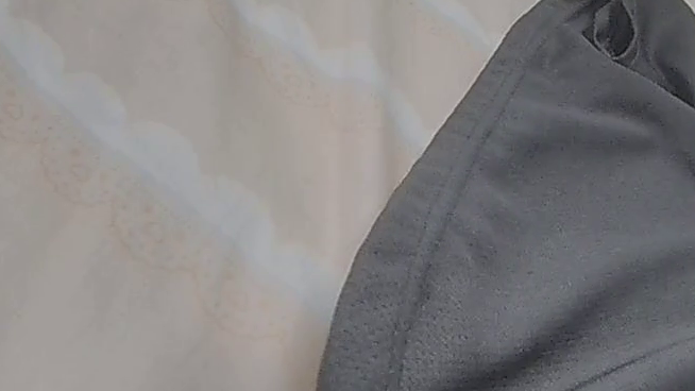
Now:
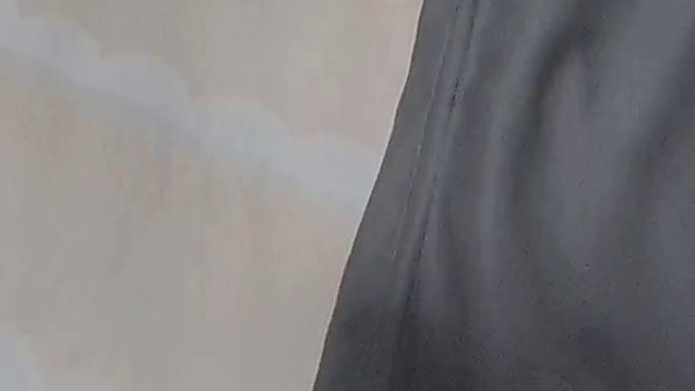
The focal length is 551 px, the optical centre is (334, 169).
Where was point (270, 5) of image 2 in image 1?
[113, 301]
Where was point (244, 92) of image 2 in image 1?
out of view
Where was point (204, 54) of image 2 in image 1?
[24, 342]
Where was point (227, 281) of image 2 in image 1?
out of view
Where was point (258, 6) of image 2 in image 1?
[100, 298]
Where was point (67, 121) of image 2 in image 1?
out of view
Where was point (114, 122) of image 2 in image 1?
out of view
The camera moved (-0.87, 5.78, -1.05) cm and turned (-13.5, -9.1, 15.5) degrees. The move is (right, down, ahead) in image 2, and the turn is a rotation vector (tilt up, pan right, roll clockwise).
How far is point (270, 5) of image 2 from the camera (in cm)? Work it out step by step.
In image 1: (113, 301)
Lens distortion: too large to triangulate
Estimated depth ~ 15.1 cm
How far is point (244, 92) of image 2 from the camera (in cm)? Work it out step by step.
In image 1: out of view, so can't triangulate
Estimated depth ~ 14.1 cm
